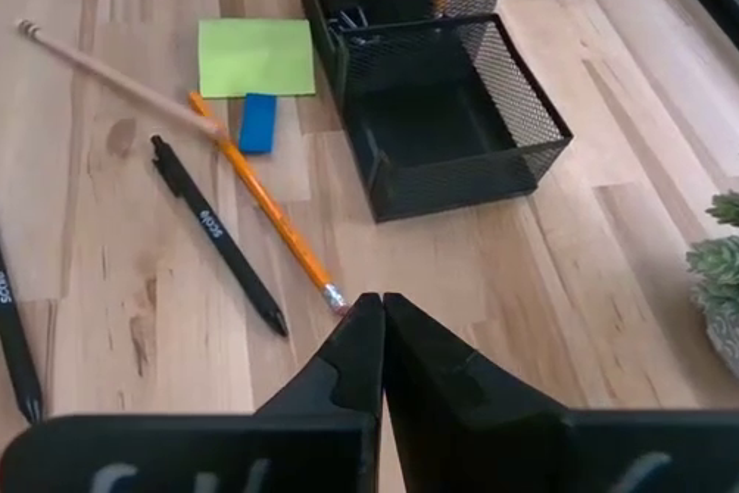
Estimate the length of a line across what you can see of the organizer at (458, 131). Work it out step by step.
Actual span ≈ 11.2 cm
Edges: (337, 105), (512, 45)
Apparent span = √((512 − 337)² + (105 − 45)²) = 185 px
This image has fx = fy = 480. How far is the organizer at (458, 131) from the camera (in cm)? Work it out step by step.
Distance from the camera = focal length × actual span / apparent span = 480 × 11.2 / 185 = 29.1 cm
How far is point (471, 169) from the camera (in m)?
0.25
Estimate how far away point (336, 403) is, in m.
0.06
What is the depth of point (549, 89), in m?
0.34
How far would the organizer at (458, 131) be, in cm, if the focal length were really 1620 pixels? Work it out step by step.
Distance from the camera = focal length × actual span / apparent span = 1620 × 11.2 / 185 = 98.1 cm
